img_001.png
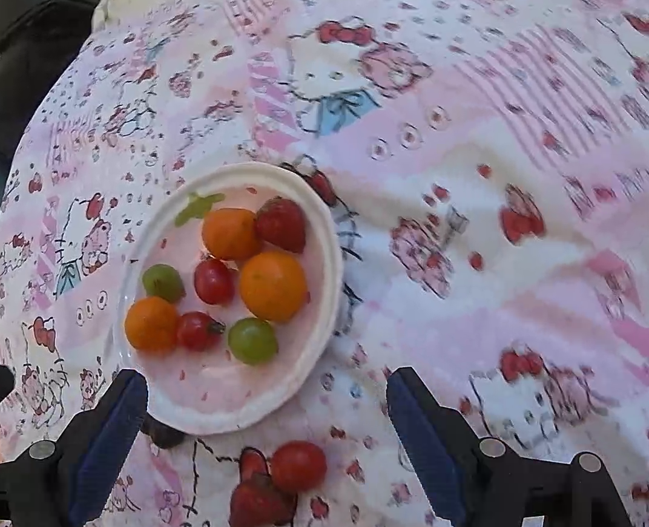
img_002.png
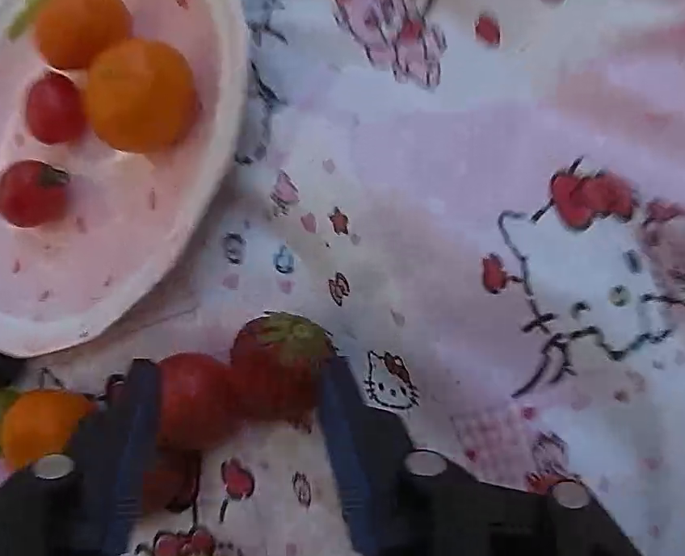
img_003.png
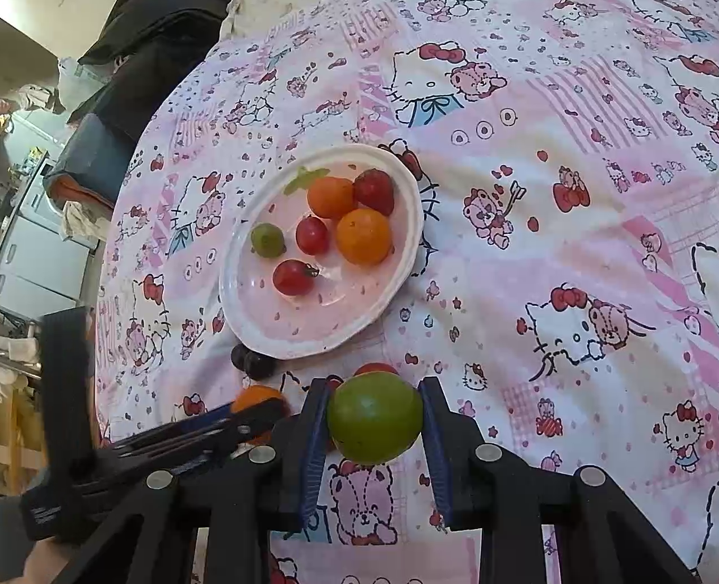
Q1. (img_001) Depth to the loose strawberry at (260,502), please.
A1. 175 mm.

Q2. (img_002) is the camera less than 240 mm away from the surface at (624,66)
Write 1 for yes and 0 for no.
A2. 1

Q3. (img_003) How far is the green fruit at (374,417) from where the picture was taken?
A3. Maybe 101 mm.

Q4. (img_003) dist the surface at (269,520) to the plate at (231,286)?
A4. Roughly 274 mm in a straight line.

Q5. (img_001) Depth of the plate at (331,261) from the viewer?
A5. The camera is 220 mm from the plate at (331,261).

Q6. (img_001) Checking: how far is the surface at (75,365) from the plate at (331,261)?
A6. About 279 mm, straight-line.

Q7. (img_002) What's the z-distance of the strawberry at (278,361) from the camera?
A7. Estimated at 130 mm.

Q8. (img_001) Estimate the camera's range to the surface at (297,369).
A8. Estimated at 204 mm.

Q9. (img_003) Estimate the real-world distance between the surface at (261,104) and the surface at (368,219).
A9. 323 mm

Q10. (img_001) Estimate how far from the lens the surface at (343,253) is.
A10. Looks like 233 mm.

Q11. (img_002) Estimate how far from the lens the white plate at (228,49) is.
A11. Roughly 149 mm.

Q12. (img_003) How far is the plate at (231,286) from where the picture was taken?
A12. Its depth is about 311 mm.

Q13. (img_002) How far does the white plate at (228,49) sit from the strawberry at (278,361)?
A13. The distance is about 101 mm.

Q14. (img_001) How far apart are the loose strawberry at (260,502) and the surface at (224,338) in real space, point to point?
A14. ~119 mm

